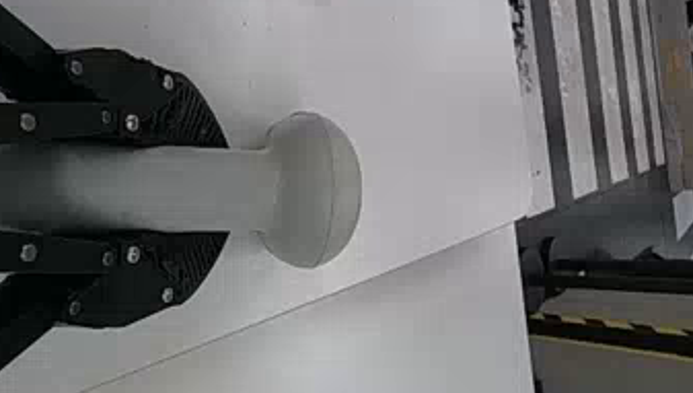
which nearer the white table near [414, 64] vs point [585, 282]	the white table near [414, 64]
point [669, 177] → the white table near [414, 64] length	20 feet
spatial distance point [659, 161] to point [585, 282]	13 feet
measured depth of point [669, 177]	17 feet
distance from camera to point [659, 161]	16 feet
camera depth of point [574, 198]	9 feet
